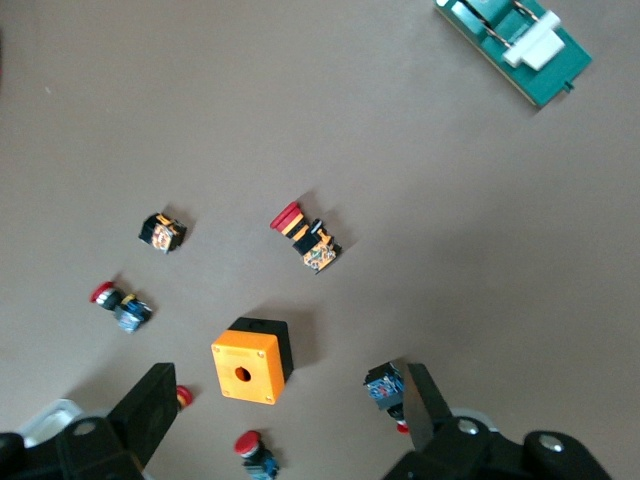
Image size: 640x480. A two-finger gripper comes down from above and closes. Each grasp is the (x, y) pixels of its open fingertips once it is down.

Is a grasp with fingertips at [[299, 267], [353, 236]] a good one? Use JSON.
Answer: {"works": true}

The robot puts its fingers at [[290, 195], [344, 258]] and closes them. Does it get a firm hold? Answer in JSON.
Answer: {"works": true}

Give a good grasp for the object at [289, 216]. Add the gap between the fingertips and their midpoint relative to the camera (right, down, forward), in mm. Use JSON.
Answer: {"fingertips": [[283, 203], [335, 264]], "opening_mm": 88, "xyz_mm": [-14, -11, 425]}

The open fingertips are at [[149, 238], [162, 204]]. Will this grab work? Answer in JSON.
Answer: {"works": true}

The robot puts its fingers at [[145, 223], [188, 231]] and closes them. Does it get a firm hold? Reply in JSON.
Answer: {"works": true}

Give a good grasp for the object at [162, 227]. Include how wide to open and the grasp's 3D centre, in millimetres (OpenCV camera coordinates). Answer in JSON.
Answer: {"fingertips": [[159, 253], [176, 204]], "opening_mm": 78, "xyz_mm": [-195, -18, 486]}

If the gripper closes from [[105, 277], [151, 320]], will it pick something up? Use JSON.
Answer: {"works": true}

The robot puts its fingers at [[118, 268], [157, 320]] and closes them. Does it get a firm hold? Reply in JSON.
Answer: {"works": false, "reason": "slips"}

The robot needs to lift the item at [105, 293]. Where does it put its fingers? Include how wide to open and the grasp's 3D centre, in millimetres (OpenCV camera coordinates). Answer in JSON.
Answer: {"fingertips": [[106, 277], [143, 327]], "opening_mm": 90, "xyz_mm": [-287, 85, 559]}

